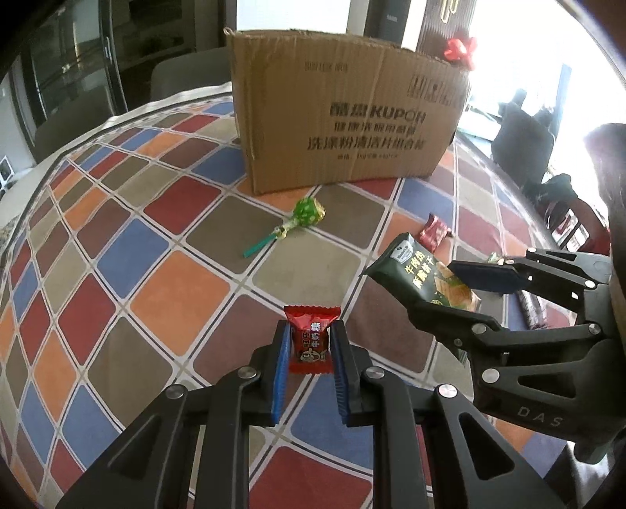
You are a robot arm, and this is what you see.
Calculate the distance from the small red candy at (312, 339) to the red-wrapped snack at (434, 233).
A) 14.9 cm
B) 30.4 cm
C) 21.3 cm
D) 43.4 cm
A)
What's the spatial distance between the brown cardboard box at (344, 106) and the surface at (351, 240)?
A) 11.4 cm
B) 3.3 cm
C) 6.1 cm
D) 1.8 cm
A)
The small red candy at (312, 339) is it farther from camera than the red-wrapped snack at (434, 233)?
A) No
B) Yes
A)
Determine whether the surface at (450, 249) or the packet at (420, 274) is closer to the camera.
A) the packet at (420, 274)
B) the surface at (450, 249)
A)
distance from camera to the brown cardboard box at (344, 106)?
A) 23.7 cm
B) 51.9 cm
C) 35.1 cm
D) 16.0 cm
D)
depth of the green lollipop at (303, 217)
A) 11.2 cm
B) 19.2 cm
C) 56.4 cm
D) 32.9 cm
B)
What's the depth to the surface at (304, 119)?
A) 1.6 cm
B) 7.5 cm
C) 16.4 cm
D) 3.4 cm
C)
